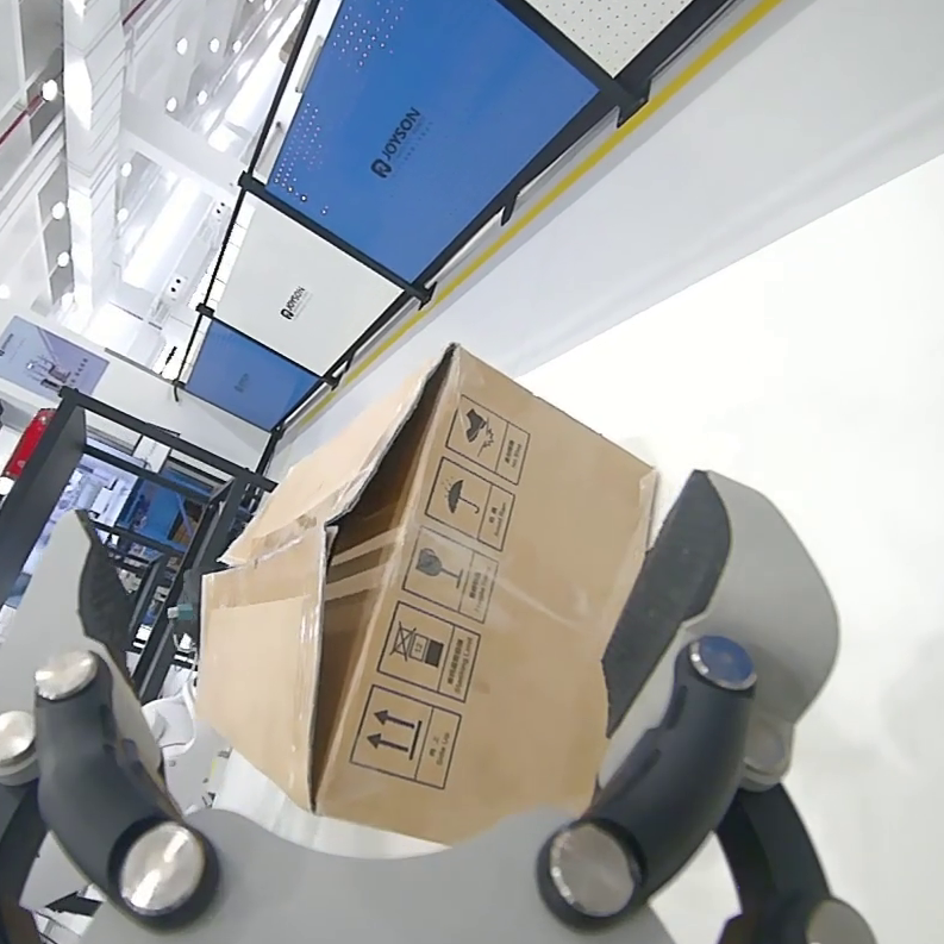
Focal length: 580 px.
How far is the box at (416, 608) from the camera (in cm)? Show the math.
Physical size ~ 22.6 cm
Edge pixels: (372, 825), (468, 354)
Size in pixels = sqrt((468 - 372)**2 + (825 - 354)**2) = 481 px
Depth = focal length * physical size / size in pixels = 580 * 22.6 / 481 = 27.3 cm
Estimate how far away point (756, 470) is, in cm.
30.1
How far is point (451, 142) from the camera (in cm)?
252.3
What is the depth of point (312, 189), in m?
3.001
